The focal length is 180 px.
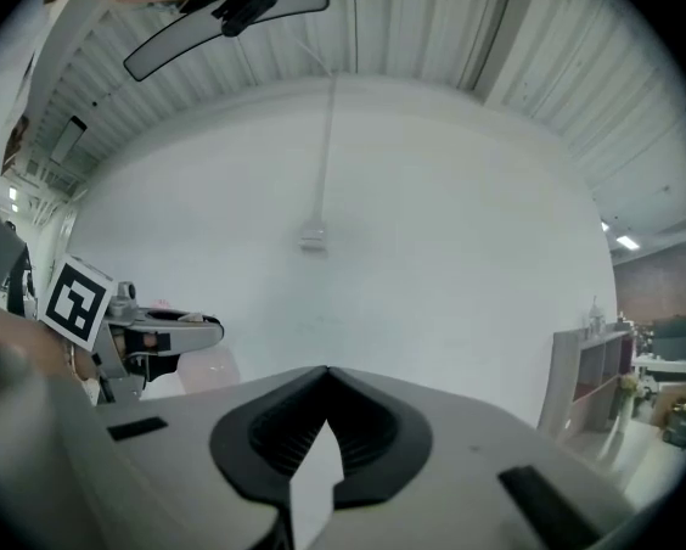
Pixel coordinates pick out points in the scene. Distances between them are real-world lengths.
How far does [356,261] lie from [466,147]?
812mm

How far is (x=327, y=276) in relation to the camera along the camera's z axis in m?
0.58

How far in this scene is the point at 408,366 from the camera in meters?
0.52

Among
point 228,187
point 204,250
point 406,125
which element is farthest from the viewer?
point 406,125

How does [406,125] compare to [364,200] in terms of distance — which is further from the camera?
[406,125]

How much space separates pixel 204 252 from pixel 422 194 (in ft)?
2.87

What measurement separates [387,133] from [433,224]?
494mm

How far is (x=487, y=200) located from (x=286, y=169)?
851mm

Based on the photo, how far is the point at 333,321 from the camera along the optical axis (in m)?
0.55

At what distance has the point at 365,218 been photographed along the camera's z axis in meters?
0.62

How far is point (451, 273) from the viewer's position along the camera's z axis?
580 mm

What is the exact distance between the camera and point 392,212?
2.053 ft

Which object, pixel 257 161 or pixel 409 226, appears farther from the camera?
pixel 257 161

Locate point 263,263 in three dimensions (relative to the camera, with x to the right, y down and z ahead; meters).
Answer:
(-0.273, -0.040, 0.592)

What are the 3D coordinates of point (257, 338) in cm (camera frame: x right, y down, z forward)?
(-27.6, 21.0, 53.9)

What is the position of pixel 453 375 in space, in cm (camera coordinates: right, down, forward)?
(36.1, 32.2, 51.1)

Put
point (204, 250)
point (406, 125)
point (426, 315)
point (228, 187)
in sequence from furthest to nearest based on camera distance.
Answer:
point (406, 125) → point (228, 187) → point (204, 250) → point (426, 315)

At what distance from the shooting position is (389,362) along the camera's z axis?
524 mm

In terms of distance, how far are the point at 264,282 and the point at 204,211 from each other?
1.504 ft

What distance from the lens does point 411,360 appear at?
1.720 ft

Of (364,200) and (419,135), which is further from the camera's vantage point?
(419,135)

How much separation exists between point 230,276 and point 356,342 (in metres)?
0.49

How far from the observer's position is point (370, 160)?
678mm
